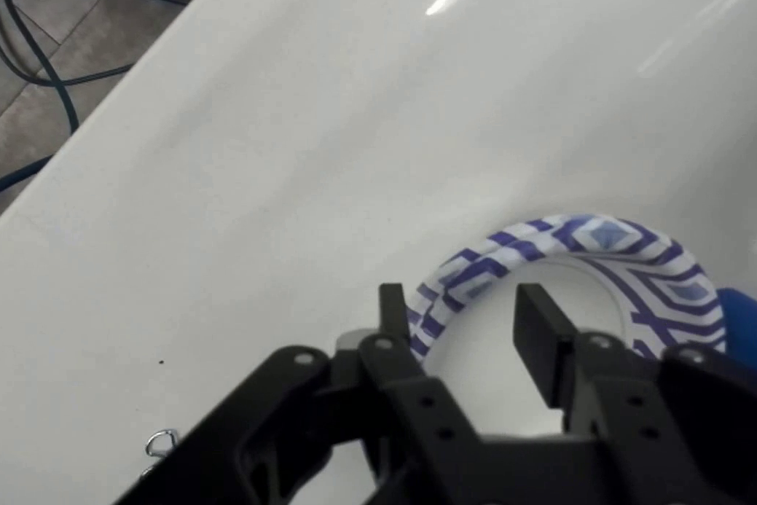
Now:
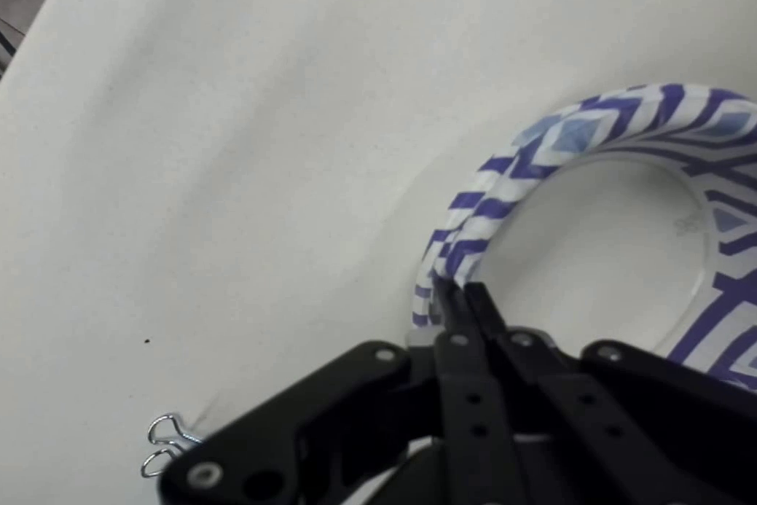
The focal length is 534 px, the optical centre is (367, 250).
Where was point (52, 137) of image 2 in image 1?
[113, 179]
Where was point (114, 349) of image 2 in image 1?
[130, 366]
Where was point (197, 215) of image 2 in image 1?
[225, 259]
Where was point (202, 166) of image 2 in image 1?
[237, 219]
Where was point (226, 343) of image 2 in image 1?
[231, 373]
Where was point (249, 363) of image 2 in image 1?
hidden
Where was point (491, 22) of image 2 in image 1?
[498, 132]
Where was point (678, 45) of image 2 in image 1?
[650, 169]
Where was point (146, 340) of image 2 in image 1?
[161, 362]
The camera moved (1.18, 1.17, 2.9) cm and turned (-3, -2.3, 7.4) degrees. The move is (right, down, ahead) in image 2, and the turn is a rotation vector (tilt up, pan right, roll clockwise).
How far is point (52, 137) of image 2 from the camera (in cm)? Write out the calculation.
Match in image 1: (113, 179)
Lens distortion: small
Corrected for the turn = (113, 179) rotated by (3, 2.3, -7.4) degrees = (128, 184)
Parallax in x = 128 - 52 = 76 px
Pixels from centre = 128 - 367 = -239 px
Depth = (focal length * move right - pixels from centre * move ahead) / parallax = (534 * 1.18 - (-239) * 2.9) / 76 = (630.12 - (-693.1)) / 76 = 1323.22 / 76 = 17.4 cm
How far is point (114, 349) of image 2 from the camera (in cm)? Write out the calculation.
Match in image 1: (130, 366)
Lens distortion: small
Corrected for the turn = (130, 366) rotated by (3, 2.3, -7.4) degrees = (172, 363)
Parallax in x = 172 - 114 = 58 px
Pixels from centre = 172 - 367 = -195 px
Depth = (focal length * move right - pixels from centre * move ahead) / parallax = (534 * 1.18 - (-195) * 2.9) / 58 = (630.12 - (-565.5)) / 58 = 1195.62 / 58 = 20.6 cm
